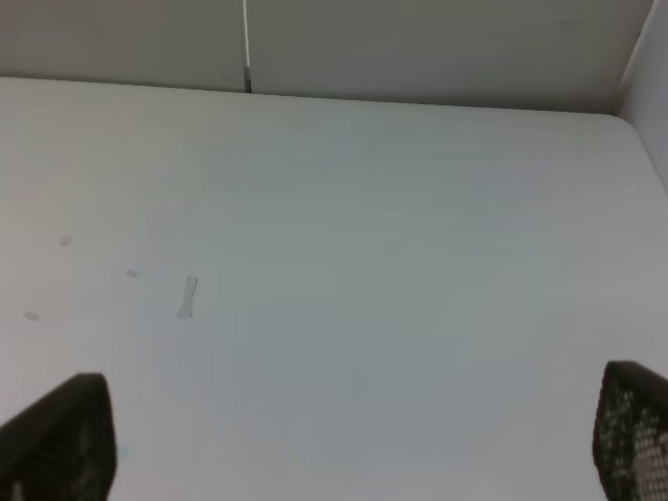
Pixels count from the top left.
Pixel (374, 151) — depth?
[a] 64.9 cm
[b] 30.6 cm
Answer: [a]
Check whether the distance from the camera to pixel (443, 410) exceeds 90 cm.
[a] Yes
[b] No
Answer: [b]
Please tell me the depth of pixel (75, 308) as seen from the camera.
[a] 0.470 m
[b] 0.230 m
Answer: [a]
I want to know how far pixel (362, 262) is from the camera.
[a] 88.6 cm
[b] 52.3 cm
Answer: [b]
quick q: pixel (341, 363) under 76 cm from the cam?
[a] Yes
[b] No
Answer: [a]
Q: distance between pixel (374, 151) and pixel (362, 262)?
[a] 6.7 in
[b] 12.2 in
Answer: [a]
